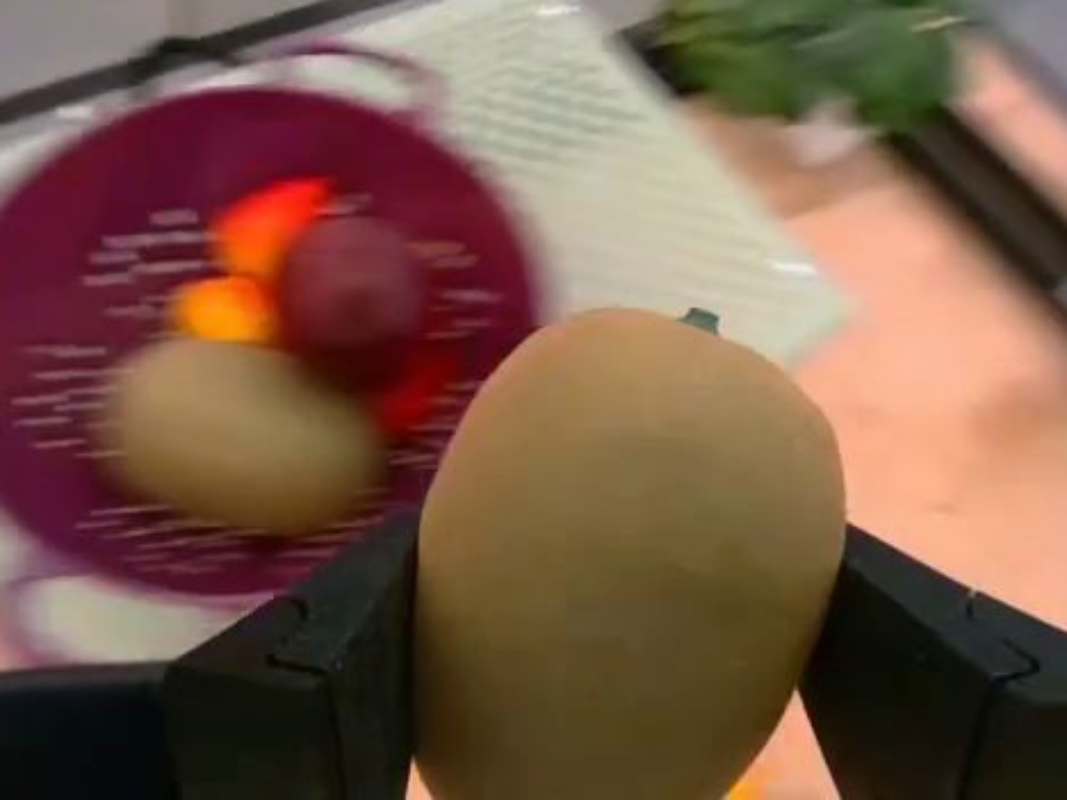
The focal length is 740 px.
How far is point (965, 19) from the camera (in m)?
0.446
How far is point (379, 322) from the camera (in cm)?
17.1
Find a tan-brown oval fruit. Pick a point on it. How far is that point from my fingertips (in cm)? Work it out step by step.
Where the fingertips would meet: at (603, 526), depth ≈ 11.0 cm
Tan-brown oval fruit: at (632, 545), depth ≈ 7.6 cm
Ahead = object depth - fingertip depth = 7.6 - 11.0 = -3.4 cm
Right of the fingertips ≈ 0.0 cm
Down from the fingertips ≈ -0.4 cm
Straight-line distance = sqrt(ahead^2 + right^2 + down^2) = sqrt((-3.4)^2 + 0.0^2 + (-0.4)^2) = 3.4 cm
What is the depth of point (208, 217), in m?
0.213
